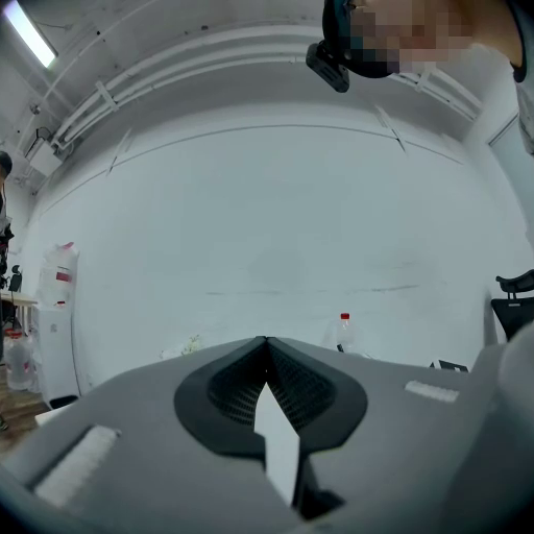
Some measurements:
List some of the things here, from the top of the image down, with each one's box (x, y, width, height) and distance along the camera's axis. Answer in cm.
- clear plastic bottle: [322, 313, 38, 40]; 53.0 cm
- white plastic bag: [159, 335, 44, 25]; 55.8 cm

